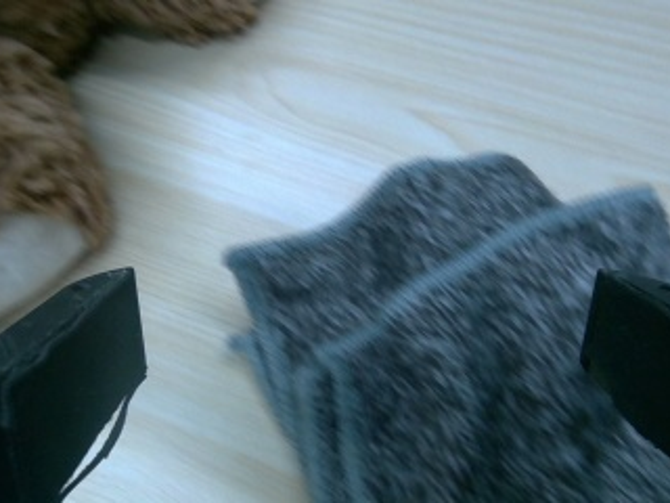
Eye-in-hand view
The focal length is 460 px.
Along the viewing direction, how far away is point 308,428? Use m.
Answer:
0.143
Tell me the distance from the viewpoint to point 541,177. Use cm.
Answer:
18.7
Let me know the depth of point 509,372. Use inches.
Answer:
5.1
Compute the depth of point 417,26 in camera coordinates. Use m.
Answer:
0.220
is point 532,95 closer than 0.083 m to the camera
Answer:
No
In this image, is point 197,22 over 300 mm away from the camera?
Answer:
No
